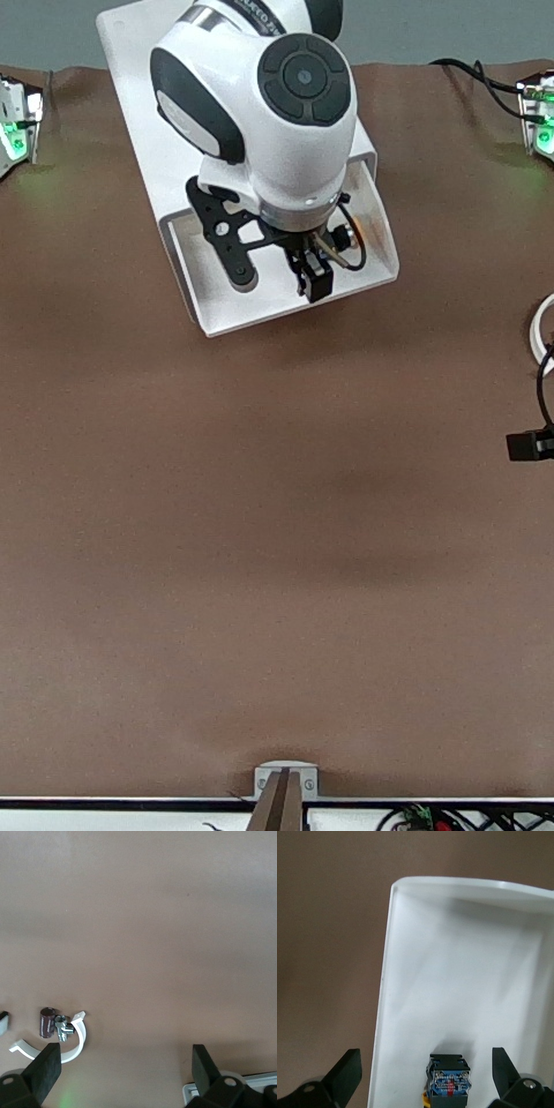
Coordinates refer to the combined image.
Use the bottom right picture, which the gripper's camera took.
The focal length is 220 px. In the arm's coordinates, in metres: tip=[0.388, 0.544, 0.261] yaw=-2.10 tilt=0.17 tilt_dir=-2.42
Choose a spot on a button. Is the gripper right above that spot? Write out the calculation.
Button: at (450, 1079)
Going straight down, the gripper lands at: (421, 1026)
Error right in the picture ≈ 0.022 m
Error up in the picture ≈ -0.040 m
Picture right, in the arm's axes = (cos(yaw), sin(yaw)) = (cos(-2.10), sin(-2.10)) = (-0.505, -0.863)
Picture up, in the arm's axes = (-sin(yaw), cos(yaw)) = (0.863, -0.505)
Move = error right · picture right + error up · picture up = 0.022 · (-0.505, -0.863) + (-0.040) · (0.863, -0.505) = (-0.046, 0.001) m
Goal = tip + move = (0.388, 0.544) + (-0.046, 0.001) = (0.342, 0.545) m
Length of the move = √((-0.046)² + 0.001²) = 0.046 m
Lined up (within 0.02 m)? 0.046 ≥ 0.02, so no
